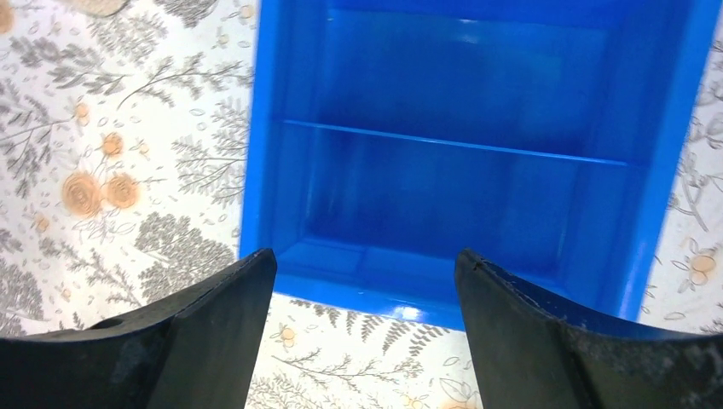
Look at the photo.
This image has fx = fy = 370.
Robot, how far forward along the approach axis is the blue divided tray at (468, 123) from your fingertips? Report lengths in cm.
12.0
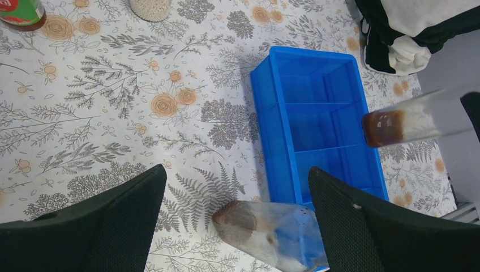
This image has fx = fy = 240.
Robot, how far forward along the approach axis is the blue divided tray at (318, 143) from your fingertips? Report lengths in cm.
23.0
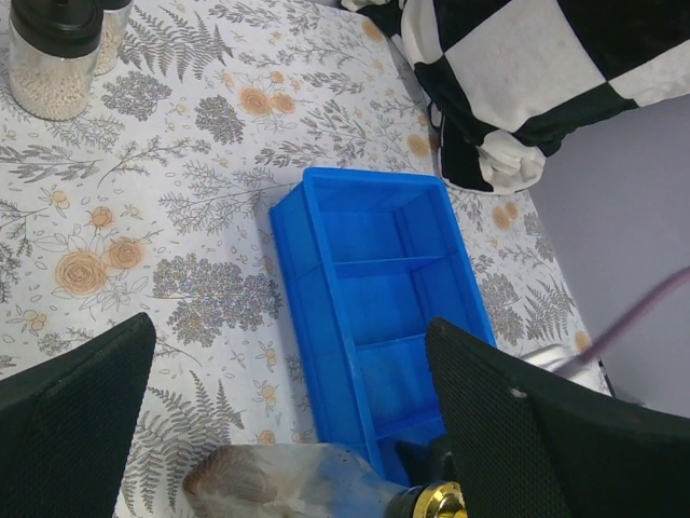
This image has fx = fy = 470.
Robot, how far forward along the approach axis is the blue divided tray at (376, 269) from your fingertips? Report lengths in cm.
25.0
